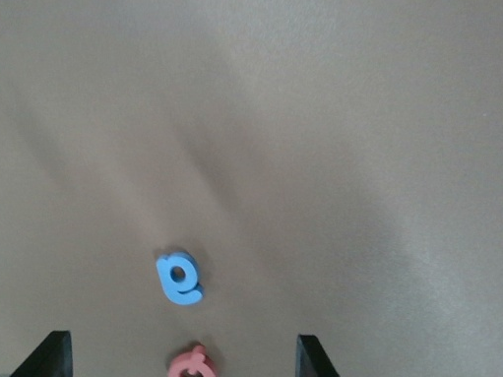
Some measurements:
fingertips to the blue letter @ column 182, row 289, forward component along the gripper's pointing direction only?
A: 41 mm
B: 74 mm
B
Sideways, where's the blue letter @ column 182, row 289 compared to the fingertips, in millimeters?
6 mm left.
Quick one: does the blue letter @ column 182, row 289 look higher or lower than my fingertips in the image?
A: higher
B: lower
A
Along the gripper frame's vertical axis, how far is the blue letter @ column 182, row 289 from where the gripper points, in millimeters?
5 mm up.
